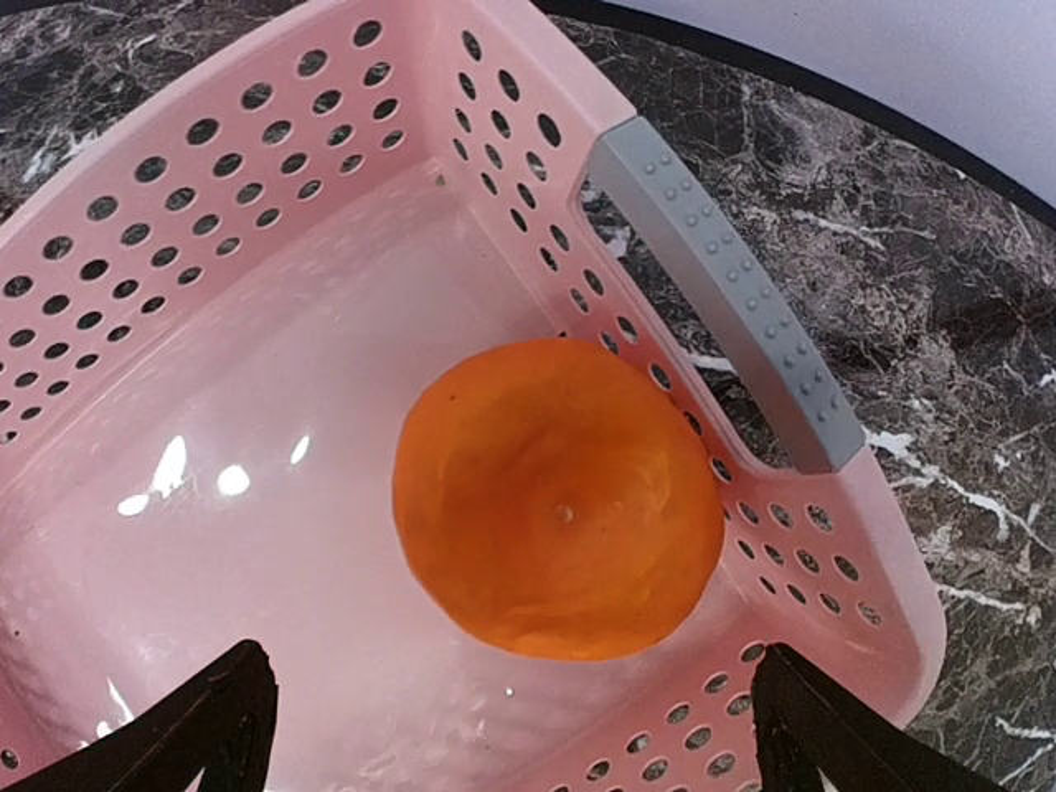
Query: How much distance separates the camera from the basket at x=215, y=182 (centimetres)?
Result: 12.3 centimetres
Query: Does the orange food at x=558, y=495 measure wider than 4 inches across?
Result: nope
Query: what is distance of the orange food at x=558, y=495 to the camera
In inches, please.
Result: 4.7 inches
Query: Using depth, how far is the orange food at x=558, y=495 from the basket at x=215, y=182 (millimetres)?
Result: 114 millimetres
